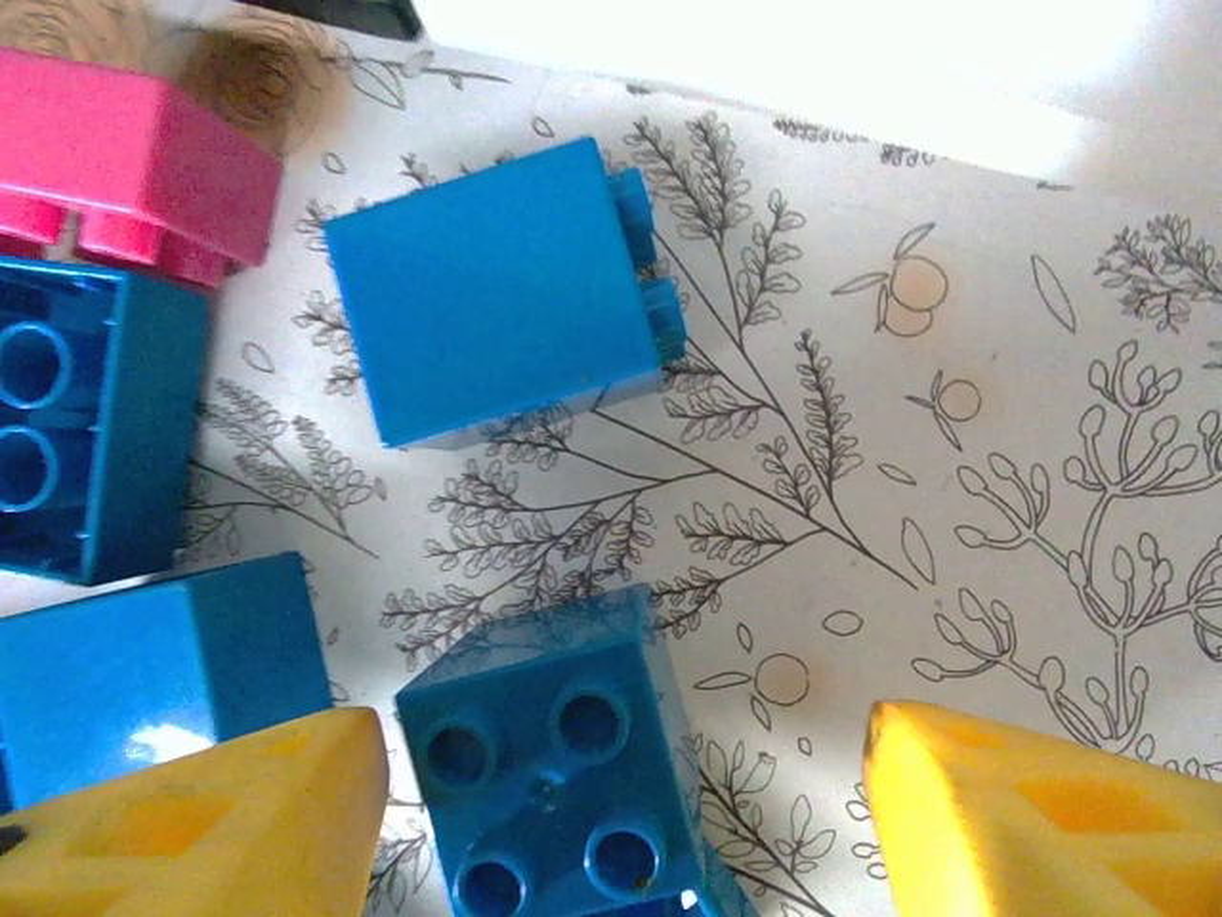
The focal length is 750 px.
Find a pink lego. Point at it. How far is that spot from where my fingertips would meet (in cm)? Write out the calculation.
Where the fingertips would meet: pixel (626, 742), depth ≈ 9.3 cm
Pink lego: pixel (172, 191), depth ≈ 10.7 cm
Forward = object depth − fingertip depth = 10.7 − 9.3 = 1.4 cm
Right of the fingertips ≈ -6.5 cm
Down from the fingertips ≈ -7.4 cm
Total distance = √(forward² + right² + down²) = √(1.4² + (-6.5)² + (-7.4)²) = 9.9 cm
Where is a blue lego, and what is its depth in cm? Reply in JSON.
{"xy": [499, 304], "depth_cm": 9.7}
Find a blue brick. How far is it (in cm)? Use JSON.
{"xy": [121, 682], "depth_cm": 10.1}
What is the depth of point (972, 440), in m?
0.122
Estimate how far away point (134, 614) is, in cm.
10.1
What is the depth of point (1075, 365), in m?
0.121
